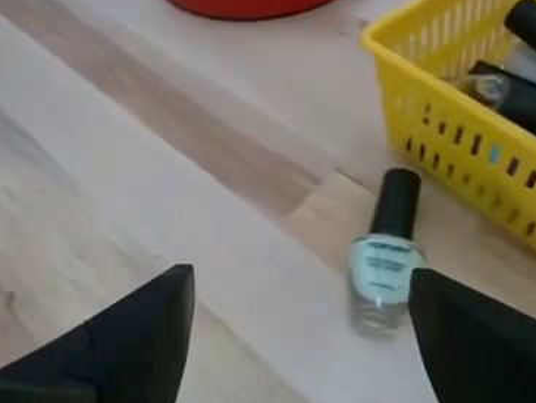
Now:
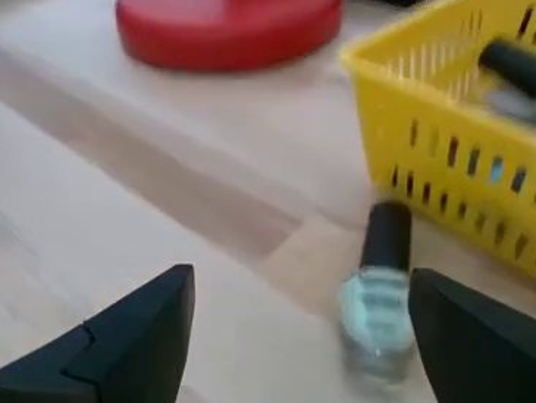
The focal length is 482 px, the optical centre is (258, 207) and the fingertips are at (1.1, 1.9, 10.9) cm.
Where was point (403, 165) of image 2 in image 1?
[416, 136]
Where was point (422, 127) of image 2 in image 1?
[433, 109]
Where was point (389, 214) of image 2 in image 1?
[400, 183]
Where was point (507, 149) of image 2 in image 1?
[504, 141]
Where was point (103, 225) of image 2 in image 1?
[148, 178]
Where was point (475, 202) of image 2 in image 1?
[476, 175]
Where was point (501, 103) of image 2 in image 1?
[520, 66]
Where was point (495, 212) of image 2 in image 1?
[493, 186]
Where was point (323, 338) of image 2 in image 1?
[334, 286]
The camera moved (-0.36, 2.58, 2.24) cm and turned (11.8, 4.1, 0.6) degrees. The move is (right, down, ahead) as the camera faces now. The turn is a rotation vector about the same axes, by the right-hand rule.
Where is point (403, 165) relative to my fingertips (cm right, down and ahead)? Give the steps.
Match in image 1: (416, 136)
Lens distortion: small
With the camera's turn undone = (416, 136) rotated by (-11.8, -4.1, -0.6) degrees = (377, 235)
Shift in y = 235 - 165 = 70 px
Pixels from centre = 235 - 207 = 28 px
Depth = (focal length × move down - pixels from centre × move ahead) / shift = (482 × 2.58 - 28 × 2.24) / 70 = (1243.56 - 62.72) / 70 = 1180.84 / 70 = 16.9 cm
Right of the camera = (x - centre x) × depth / focal length = (403 - 258) × 16.9 / 482 = 5.1 cm
Down from the camera = (y - centre y) × depth / focal length = (165 - 207) × 16.9 / 482 = -1.5 cm
Offset = (right, down, depth) - fingertips = (5.1, -1.5, 16.9) - (1.1, 1.9, 10.9) = (4.0, -3.4, 6.0) cm
Would closing now pinch that exact spot? no
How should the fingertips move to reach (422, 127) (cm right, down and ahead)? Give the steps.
Match in image 1: (433, 109)
Lens distortion: small
With the camera's turn undone = (433, 109) rotated by (-11.8, -4.1, -0.6) degrees = (391, 209)
Shift in y = 209 - 127 = 82 px
Pixels from centre = 209 - 207 = 2 px
Depth = (focal length × move down - pixels from centre × move ahead) / shift = (482 × 2.58 - 2 × 2.24) / 82 = (1243.56 - 4.48) / 82 = 1239.08 / 82 = 15.1 cm
Right of the camera = (x - centre x) × depth / focal length = (422 - 258) × 15.1 / 482 = 5.1 cm
Down from the camera = (y - centre y) × depth / focal length = (127 - 207) × 15.1 / 482 = -2.5 cm
Offset = (right, down, depth) - fingertips = (5.1, -2.5, 15.1) - (1.1, 1.9, 10.9) = (4.0, -4.4, 4.2) cm
Would closing now pinch that exact spot? no
